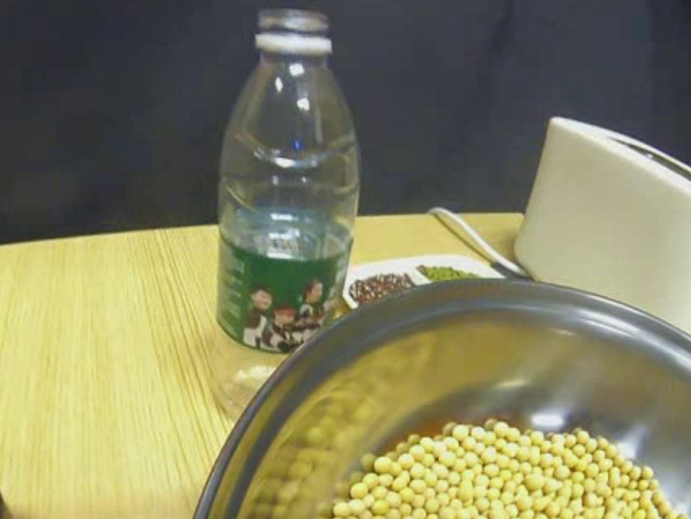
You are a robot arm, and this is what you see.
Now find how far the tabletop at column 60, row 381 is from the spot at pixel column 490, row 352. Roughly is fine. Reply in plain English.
A string stretched from the spot at pixel column 490, row 352 to the tabletop at column 60, row 381 would measure 24 cm.
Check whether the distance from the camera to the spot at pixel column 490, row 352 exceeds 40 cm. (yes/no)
no
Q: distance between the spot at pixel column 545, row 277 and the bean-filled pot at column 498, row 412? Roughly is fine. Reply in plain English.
The distance of the spot at pixel column 545, row 277 from the bean-filled pot at column 498, row 412 is about 24 cm.
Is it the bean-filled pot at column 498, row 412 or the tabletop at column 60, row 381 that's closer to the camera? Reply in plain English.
Of the bean-filled pot at column 498, row 412 and the tabletop at column 60, row 381, the one in front from the camera's view is the bean-filled pot.
